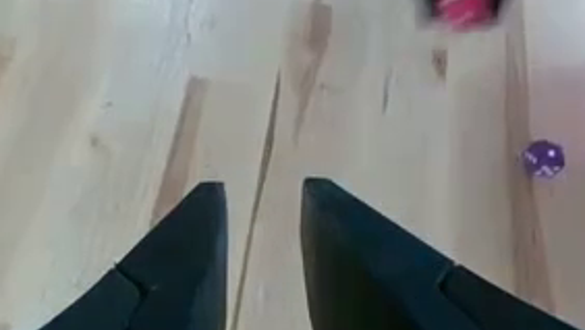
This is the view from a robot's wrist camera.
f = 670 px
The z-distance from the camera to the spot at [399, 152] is 13.3 inches.
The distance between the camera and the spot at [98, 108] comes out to 12.4 inches.
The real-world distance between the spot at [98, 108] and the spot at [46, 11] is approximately 2.5 inches.
